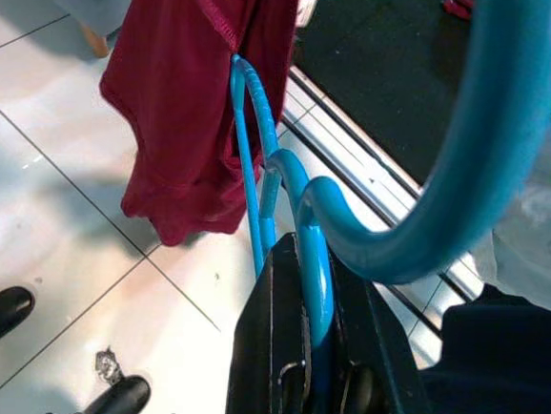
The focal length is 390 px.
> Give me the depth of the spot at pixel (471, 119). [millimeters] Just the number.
52
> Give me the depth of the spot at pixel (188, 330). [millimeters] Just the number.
728
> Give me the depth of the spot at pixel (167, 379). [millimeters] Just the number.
691
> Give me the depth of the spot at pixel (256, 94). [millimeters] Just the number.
167
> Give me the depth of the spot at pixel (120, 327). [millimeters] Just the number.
694
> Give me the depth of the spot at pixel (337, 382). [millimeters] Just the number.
68
